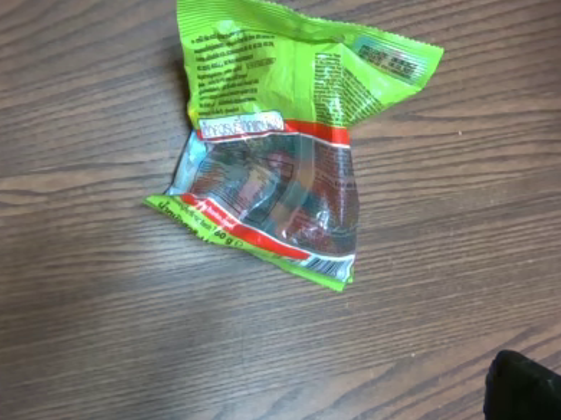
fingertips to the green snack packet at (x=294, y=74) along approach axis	18.4 centimeters
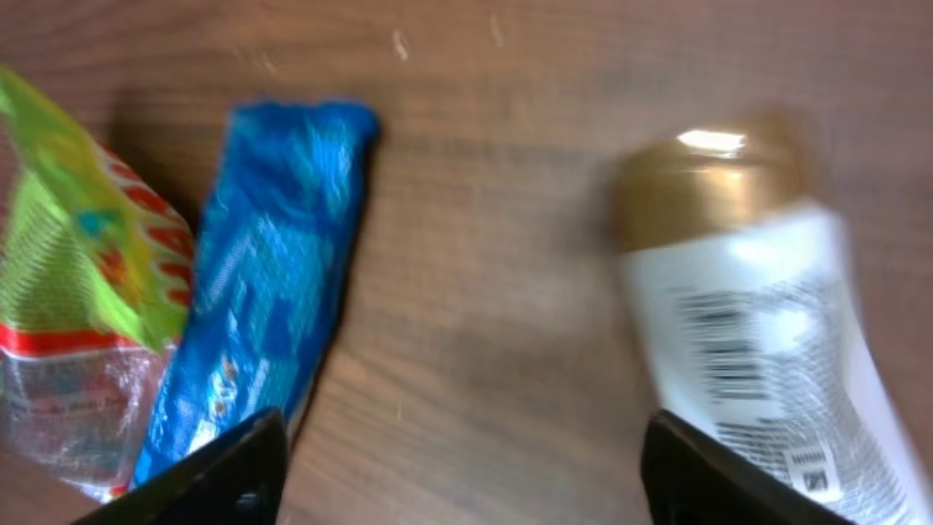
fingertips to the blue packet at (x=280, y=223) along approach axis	7.7 centimeters
